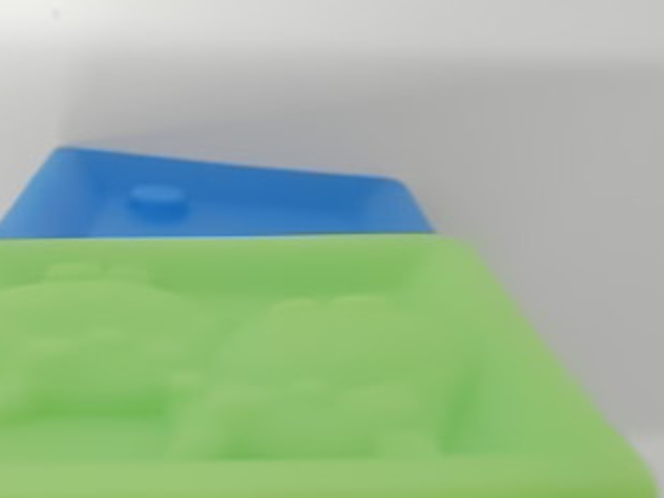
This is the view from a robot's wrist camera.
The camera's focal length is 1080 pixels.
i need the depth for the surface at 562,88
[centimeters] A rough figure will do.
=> approximately 17 centimeters
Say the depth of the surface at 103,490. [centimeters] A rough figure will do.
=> approximately 7 centimeters
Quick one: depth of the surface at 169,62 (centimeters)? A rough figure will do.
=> approximately 16 centimeters
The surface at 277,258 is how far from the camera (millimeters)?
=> approximately 98 millimeters
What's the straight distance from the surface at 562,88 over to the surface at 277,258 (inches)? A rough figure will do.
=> approximately 3 inches
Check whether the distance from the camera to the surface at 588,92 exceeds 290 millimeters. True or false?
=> false
